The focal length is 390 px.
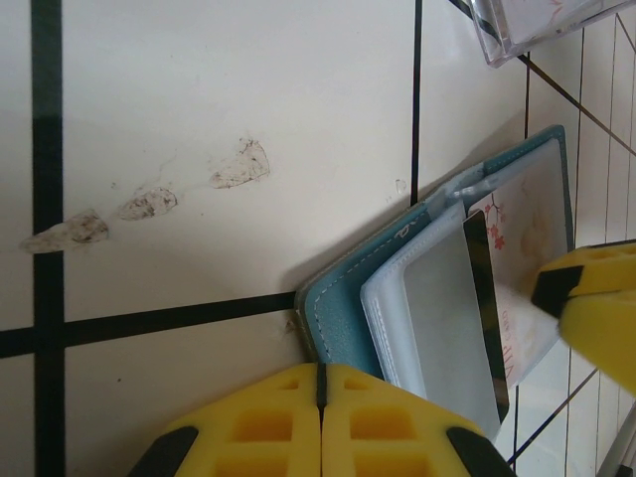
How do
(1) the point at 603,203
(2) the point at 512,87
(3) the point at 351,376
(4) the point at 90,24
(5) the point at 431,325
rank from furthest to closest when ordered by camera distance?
(1) the point at 603,203, (2) the point at 512,87, (5) the point at 431,325, (3) the point at 351,376, (4) the point at 90,24

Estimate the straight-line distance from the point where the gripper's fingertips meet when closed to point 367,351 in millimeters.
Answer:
16

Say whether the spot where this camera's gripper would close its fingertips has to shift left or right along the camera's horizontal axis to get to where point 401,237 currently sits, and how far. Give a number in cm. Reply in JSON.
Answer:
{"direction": "right", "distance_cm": 2.3}

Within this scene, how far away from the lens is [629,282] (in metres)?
0.14

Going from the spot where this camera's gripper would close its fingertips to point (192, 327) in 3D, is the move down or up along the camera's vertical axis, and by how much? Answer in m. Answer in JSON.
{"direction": "up", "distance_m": 0.017}

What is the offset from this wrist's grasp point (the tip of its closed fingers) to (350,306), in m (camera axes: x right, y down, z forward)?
(0.007, -0.018, 0.005)

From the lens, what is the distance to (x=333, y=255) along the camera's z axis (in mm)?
102

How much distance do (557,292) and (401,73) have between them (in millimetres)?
104

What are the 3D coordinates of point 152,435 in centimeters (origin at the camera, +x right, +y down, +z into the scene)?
(-3.0, 3.6, 7.1)

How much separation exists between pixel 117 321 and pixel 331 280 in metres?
0.05

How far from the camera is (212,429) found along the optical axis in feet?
0.21

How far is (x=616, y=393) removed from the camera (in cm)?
40.1

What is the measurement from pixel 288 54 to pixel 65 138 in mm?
52

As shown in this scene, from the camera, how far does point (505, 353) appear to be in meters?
0.15

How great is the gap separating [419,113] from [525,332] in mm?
104

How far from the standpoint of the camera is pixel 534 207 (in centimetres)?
16.6

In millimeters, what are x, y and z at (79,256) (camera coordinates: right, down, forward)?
(-38, 3, 62)

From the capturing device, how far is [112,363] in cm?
6.6

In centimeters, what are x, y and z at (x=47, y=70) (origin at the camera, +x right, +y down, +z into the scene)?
(-4.0, -2.6, 5.8)

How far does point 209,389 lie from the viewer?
0.08m

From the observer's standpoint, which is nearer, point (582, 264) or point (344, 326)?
point (344, 326)

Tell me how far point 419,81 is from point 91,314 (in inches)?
4.50

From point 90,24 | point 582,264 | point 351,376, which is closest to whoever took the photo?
point 90,24

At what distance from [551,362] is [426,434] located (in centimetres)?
22.1

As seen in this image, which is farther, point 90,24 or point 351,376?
point 351,376

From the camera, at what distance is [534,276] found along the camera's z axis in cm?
17.0

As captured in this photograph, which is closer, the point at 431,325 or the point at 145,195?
the point at 145,195
